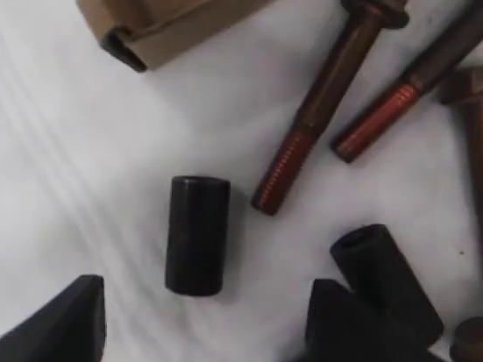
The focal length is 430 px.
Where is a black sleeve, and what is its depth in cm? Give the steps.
Location: (197, 235)
Edges: (192, 296), (201, 177)
Size in pixels = √((201 − 192)² + (296 − 177)²) = 119 px
Actual size ≈ 3.6 cm
Distance from the camera = focal length × actual size / size in pixels = 430 × 3.6 / 119 = 13.0 cm
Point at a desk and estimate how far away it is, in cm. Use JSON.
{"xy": [27, 158], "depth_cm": 14.5}
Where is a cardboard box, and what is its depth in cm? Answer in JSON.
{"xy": [154, 35], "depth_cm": 10.5}
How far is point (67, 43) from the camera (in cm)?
14.0
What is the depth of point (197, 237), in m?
0.127
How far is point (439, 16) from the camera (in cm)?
13.1
